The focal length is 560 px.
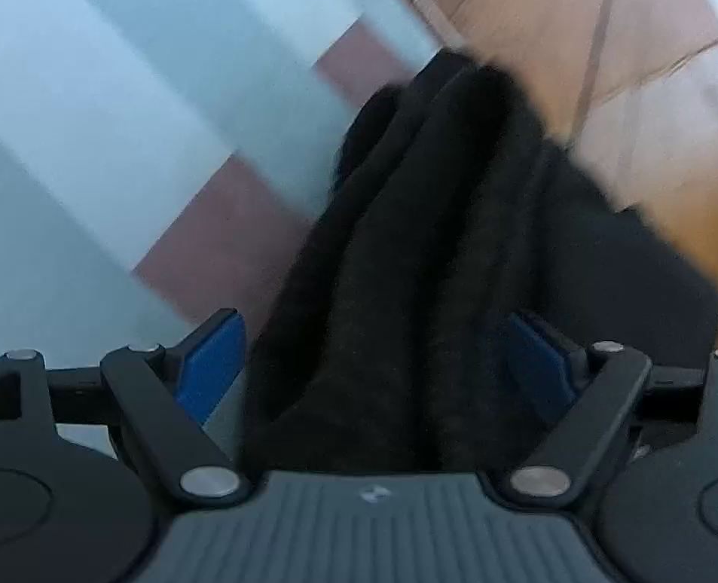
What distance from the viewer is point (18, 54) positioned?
0.580 feet

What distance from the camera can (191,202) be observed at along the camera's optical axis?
0.712 ft

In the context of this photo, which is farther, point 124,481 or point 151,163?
point 151,163

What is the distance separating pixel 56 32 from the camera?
187 mm

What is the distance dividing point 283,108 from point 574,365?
192 millimetres

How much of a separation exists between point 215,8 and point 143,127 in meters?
0.075

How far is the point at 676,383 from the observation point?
3.49 inches

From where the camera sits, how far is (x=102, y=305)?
190 mm

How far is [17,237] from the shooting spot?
17.3 centimetres

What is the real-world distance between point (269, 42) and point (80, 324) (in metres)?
0.158

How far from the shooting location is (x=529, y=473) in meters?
0.069

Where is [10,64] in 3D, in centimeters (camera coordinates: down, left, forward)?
(-8.4, 13.8, 17.5)

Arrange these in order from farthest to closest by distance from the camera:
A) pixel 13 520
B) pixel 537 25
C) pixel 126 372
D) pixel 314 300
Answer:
pixel 537 25
pixel 314 300
pixel 126 372
pixel 13 520

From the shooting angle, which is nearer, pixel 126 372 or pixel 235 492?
pixel 235 492

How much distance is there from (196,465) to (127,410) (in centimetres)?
1.9

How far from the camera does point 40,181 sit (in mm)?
180

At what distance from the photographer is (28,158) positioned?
0.178 meters

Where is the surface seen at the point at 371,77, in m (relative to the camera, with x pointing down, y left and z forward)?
(-0.115, -0.006, 0.288)

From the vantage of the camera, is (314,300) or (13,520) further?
(314,300)

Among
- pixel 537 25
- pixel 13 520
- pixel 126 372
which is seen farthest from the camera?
pixel 537 25

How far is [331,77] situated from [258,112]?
51mm

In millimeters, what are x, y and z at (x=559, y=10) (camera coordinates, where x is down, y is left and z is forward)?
(-273, -198, 477)
